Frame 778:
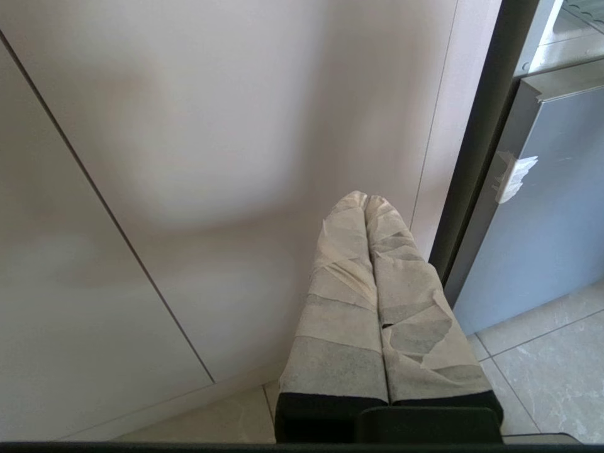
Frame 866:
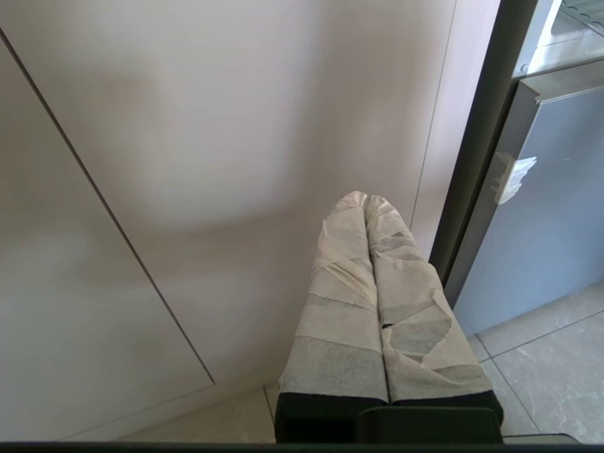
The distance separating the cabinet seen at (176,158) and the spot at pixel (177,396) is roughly 64.1 cm.
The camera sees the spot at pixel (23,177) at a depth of 43.6 cm.
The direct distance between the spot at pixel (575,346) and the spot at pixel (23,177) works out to 129.3 cm.
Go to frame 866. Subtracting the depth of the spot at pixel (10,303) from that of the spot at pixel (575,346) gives 55.0 cm.
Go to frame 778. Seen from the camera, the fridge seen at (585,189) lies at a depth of 72.7 cm.
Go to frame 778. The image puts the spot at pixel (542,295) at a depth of 107.9 cm.
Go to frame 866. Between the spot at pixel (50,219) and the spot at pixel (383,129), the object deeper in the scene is the spot at pixel (383,129).
